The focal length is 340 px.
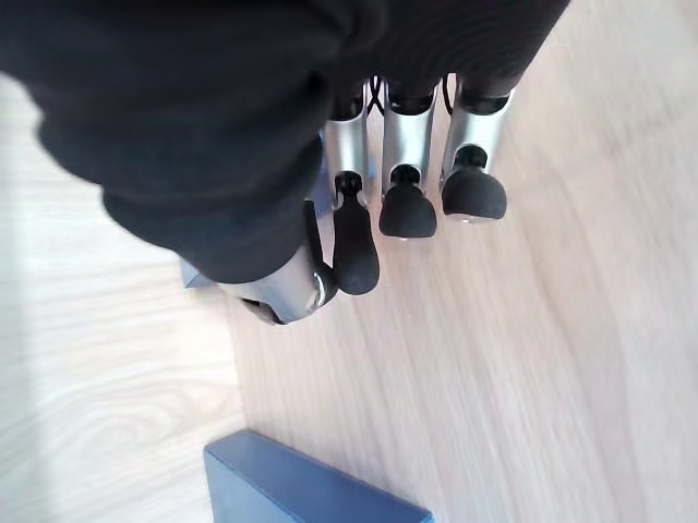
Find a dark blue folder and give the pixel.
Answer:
[296,484]

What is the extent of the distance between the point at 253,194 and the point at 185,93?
1.9cm

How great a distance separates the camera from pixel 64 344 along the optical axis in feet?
1.17

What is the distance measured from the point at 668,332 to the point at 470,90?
11.6 cm

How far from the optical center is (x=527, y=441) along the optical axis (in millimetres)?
164

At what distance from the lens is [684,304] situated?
12.4 cm

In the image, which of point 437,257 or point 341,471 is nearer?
point 437,257

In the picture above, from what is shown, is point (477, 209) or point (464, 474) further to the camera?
point (464, 474)

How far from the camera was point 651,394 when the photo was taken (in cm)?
13.2

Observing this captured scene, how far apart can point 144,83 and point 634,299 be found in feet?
0.56

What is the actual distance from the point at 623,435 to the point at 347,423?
173mm

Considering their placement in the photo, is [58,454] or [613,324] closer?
[613,324]

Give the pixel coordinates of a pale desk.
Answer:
(545,361)

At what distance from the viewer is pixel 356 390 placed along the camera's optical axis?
0.26m

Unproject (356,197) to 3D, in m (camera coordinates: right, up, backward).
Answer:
(0.010, 0.033, -0.141)

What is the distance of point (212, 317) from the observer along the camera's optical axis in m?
0.43

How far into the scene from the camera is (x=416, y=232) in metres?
0.12

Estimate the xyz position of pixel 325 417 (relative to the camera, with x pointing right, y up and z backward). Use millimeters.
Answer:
(-6, -118, -292)

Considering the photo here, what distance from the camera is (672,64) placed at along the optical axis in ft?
0.40
